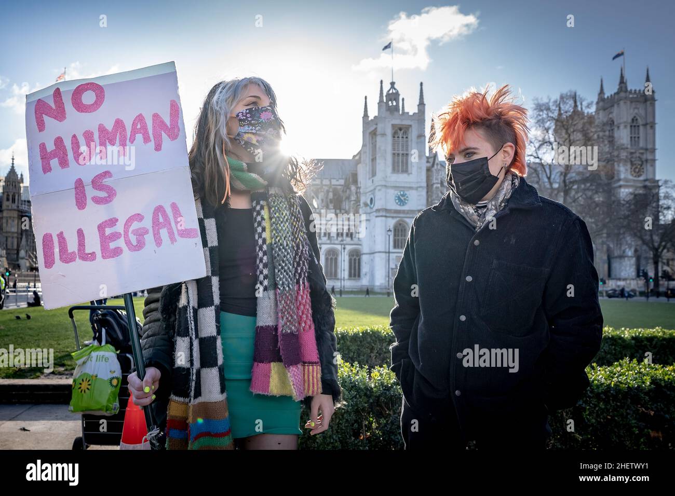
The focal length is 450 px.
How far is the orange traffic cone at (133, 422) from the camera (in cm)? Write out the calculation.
Edges: (130, 394), (130, 449)
Actual size ≈ 24.5 cm
Size in pixels = 449 - 394 = 55 px
Distance = focal length · actual size / size in pixels = 450 · 24.5 / 55 = 200.5 cm
